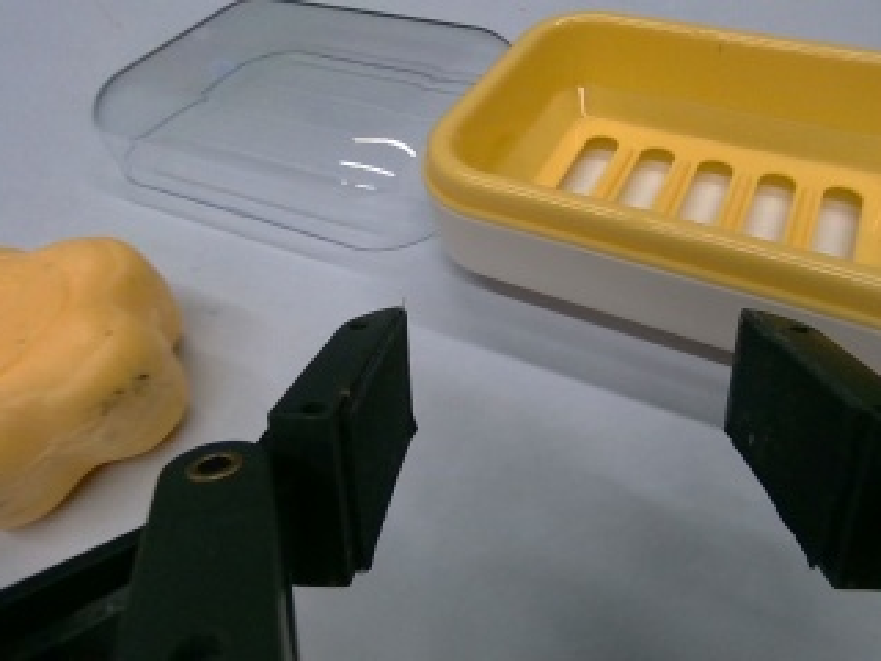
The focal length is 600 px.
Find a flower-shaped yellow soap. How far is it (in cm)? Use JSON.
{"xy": [59, 373], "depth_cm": 11.1}
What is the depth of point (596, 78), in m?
0.19
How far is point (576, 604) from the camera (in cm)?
11.0
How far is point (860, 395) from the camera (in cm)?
7.1
